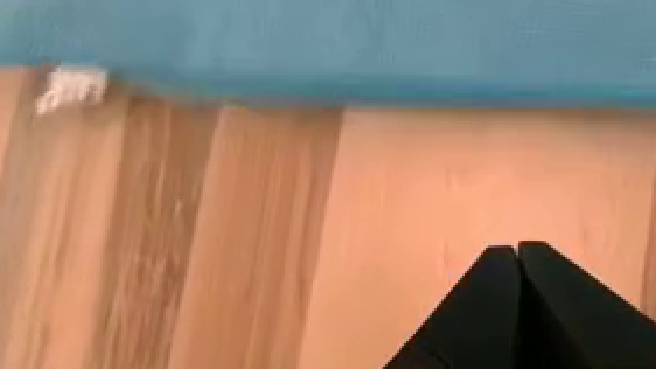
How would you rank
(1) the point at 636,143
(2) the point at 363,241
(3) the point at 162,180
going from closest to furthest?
(1) the point at 636,143 → (2) the point at 363,241 → (3) the point at 162,180

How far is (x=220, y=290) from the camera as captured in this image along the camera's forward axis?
0.228 m

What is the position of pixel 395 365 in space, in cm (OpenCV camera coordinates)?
(0.6, 1.6, 7.0)

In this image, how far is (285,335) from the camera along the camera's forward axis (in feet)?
0.706

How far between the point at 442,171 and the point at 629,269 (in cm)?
5.4

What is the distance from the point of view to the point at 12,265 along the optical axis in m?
0.271

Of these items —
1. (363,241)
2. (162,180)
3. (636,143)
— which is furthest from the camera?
(162,180)

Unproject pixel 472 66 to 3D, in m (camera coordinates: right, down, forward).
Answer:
(0.039, -0.032, 0.198)

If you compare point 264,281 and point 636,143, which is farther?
point 264,281

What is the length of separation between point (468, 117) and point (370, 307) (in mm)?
57

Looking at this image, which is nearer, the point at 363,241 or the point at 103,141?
the point at 363,241

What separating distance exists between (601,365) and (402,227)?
0.446 feet

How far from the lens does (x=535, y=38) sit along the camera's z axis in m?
0.191

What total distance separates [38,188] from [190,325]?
3.15 inches

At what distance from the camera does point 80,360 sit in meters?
0.250

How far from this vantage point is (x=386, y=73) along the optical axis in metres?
0.210

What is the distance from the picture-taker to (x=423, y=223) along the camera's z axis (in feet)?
0.654

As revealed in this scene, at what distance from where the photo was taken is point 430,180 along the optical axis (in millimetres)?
200

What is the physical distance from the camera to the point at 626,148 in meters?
0.176

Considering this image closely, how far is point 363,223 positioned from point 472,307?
127mm

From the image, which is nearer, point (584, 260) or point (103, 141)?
point (584, 260)

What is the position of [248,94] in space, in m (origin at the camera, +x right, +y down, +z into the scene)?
(-0.023, -0.027, 0.234)

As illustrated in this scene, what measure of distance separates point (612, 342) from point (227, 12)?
19.3 centimetres
